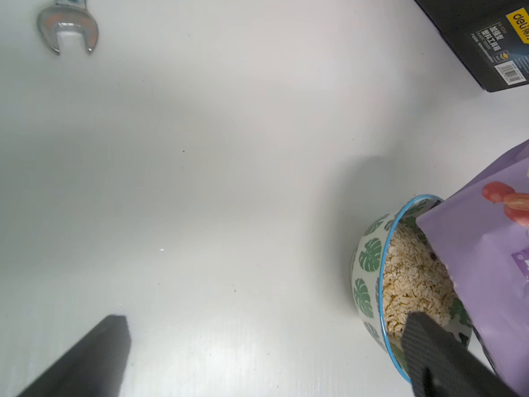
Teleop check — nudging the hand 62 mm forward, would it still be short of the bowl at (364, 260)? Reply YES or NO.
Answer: YES
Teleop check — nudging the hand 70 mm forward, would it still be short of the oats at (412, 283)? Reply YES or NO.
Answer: YES
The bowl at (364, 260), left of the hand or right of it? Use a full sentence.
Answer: The bowl at (364, 260) is positioned to the gripper's right.
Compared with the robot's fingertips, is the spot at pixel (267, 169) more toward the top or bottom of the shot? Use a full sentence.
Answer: The spot at pixel (267, 169) is nearer the top of the shot than the robot's fingertips.
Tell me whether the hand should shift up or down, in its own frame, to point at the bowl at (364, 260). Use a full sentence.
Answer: To aim directly at the bowl at (364, 260), the end effector must shift, in its own frame, down.
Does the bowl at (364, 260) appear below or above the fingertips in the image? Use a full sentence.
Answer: The bowl at (364, 260) appears above the fingertips in the image.
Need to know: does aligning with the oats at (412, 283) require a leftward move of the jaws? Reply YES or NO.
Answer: NO
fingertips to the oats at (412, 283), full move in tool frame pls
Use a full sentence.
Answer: In the end effector's own frame, reaching the oats at (412, 283) takes a move of 113 mm right, 98 mm down and 101 mm forward.
